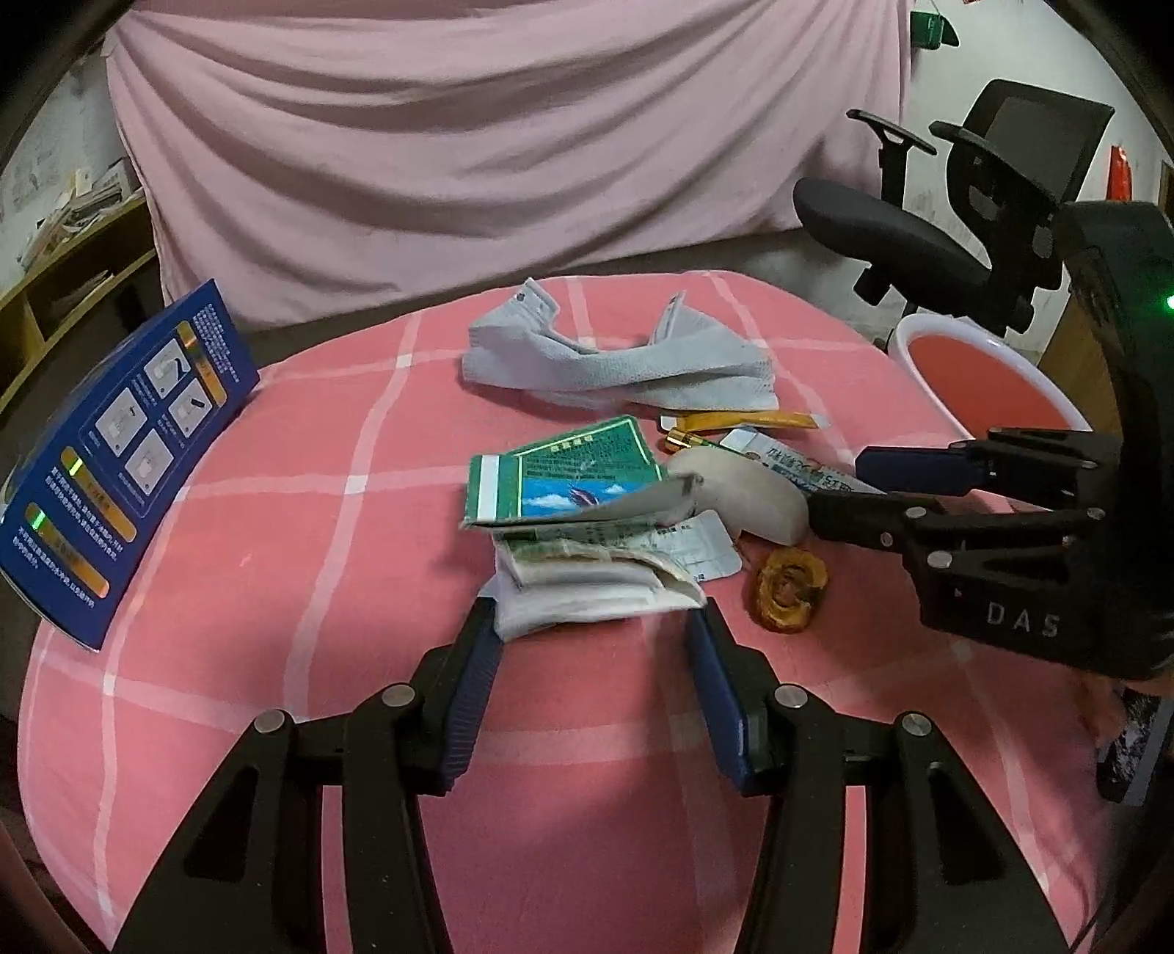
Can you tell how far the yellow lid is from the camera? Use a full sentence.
I can't spot any yellow lid.
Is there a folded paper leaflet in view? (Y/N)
Y.
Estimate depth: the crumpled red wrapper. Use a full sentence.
There isn't a crumpled red wrapper in this view.
